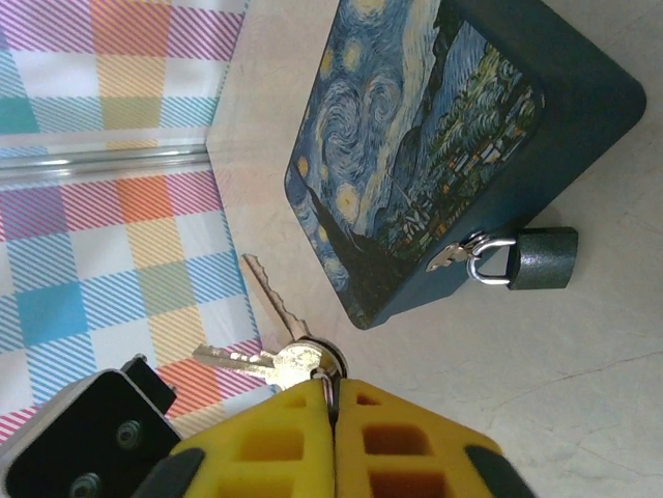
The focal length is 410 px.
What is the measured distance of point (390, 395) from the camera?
8.0cm

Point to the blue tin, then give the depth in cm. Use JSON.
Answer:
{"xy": [414, 136], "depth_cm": 17.7}

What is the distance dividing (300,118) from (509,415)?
1.063 feet

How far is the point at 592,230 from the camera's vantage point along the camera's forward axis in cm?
19.2

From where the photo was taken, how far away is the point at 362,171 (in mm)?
216

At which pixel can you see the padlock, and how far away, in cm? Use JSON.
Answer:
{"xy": [544, 260], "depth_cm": 19.4}

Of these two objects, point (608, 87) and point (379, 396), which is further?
point (608, 87)

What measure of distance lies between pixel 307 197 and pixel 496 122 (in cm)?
15.3

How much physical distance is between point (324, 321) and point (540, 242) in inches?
11.83

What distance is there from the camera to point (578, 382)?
213 millimetres

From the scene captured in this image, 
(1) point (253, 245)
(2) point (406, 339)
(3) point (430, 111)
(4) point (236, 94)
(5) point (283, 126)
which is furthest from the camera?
(1) point (253, 245)

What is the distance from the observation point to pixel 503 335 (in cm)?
24.9

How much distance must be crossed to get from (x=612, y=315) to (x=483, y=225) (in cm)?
7.8

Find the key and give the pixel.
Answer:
(236, 359)

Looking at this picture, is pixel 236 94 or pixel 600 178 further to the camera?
pixel 236 94

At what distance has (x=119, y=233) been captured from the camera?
2.377ft

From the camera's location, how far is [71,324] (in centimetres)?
65.2

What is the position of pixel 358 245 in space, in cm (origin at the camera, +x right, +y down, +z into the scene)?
(1.8, -0.3, 23.3)

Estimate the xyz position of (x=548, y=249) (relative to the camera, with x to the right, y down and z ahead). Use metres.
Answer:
(0.106, 0.000, 0.193)

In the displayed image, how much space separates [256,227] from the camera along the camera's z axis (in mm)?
598
